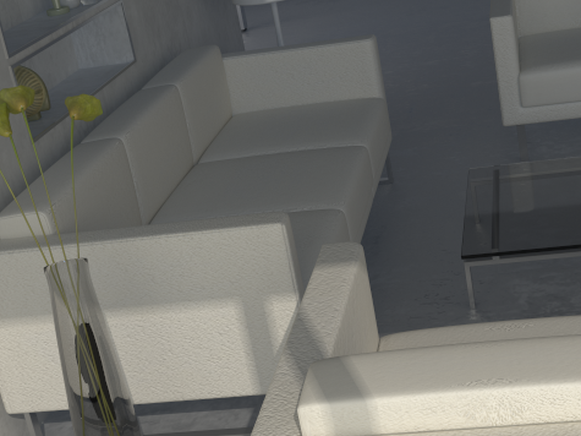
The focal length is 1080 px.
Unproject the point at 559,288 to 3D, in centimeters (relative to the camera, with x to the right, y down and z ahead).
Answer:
(80, 21, 320)

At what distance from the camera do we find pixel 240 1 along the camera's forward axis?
456cm

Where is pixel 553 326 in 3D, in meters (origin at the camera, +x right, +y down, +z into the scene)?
(0.54, 0.22, 2.22)

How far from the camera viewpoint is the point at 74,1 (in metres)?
3.69

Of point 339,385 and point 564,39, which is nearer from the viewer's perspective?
point 339,385

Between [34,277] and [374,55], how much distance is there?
1.91 meters

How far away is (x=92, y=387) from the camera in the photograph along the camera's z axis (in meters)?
2.30

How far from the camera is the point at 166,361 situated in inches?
105

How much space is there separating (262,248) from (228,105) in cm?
180

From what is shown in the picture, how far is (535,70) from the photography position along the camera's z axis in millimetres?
4097

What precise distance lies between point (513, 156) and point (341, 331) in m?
2.54

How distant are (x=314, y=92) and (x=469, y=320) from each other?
4.59 ft

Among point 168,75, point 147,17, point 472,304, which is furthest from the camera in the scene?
point 147,17

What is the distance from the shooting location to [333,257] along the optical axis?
2226mm

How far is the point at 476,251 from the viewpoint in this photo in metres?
3.09

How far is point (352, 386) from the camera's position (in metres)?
1.62

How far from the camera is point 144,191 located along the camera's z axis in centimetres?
328

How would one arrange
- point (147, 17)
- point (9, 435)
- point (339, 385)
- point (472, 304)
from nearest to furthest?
point (339, 385), point (9, 435), point (472, 304), point (147, 17)

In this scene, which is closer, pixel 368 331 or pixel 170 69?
pixel 368 331

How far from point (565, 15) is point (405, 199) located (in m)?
1.18

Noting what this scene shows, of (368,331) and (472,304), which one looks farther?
(472,304)

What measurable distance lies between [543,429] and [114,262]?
132cm

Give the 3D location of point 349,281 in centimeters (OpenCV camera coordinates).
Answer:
(12, 12, 212)
